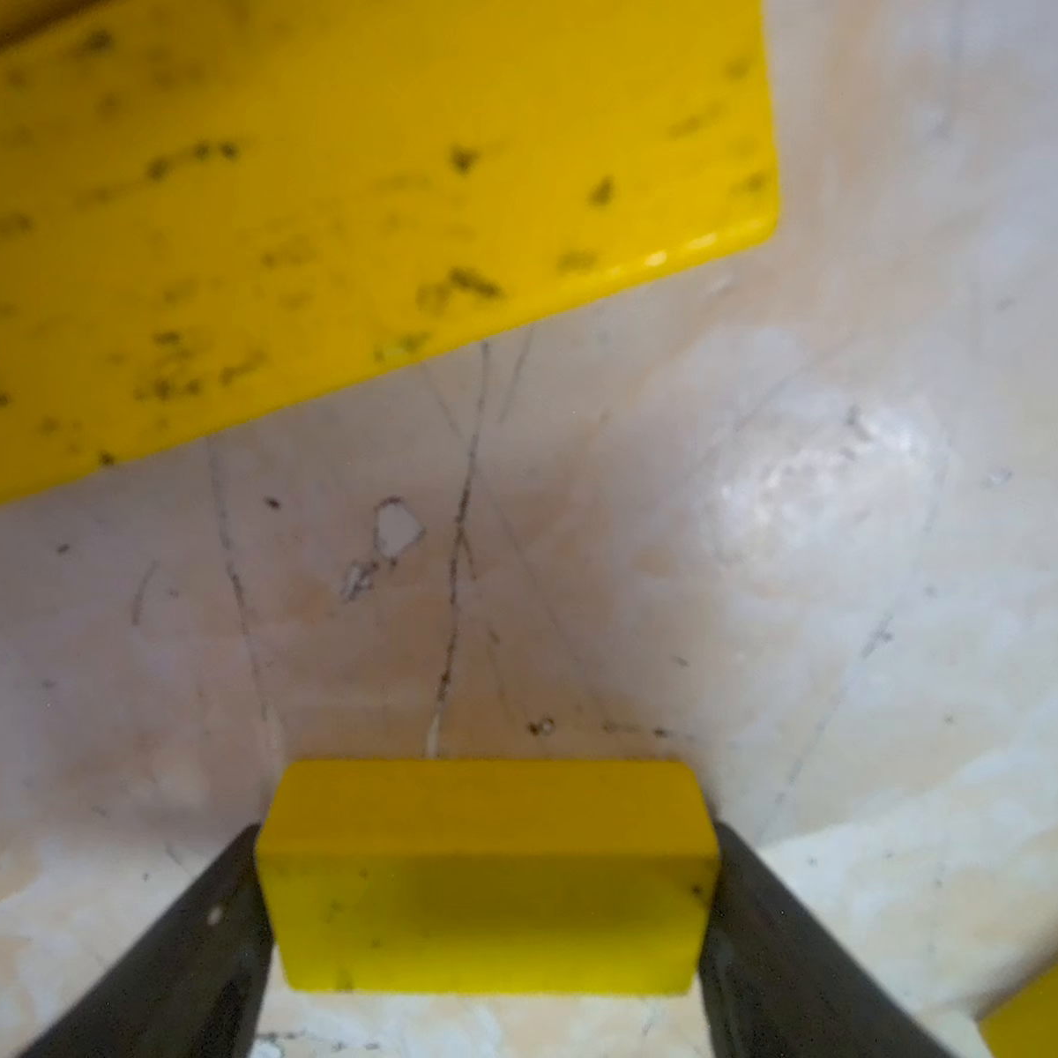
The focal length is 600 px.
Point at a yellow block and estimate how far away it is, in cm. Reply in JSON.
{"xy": [445, 875], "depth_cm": 7.9}
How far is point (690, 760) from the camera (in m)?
0.090
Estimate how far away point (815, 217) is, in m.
0.060
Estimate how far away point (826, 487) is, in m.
0.072
